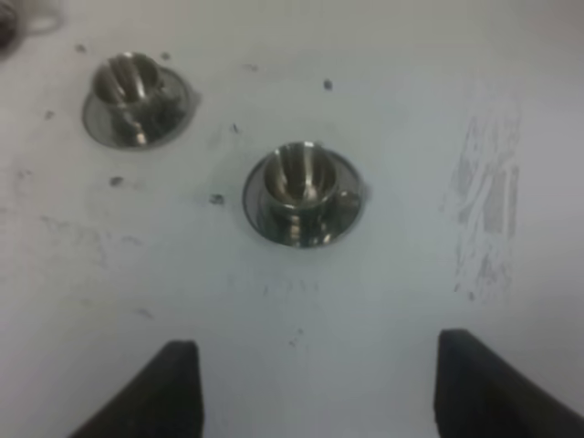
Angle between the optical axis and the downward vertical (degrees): 30
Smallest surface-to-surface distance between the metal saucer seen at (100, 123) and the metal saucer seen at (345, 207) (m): 0.083
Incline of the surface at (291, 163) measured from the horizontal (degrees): 58
